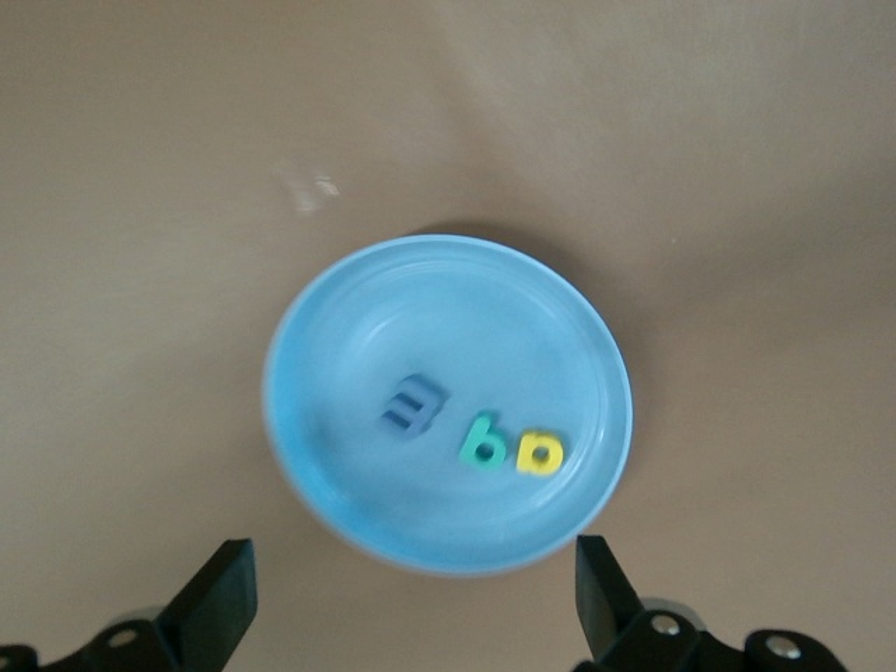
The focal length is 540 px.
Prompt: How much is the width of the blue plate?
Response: 19.7 centimeters.

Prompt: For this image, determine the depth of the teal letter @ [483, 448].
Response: 31.3 centimeters.

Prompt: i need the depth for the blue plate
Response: 30.7 centimeters.

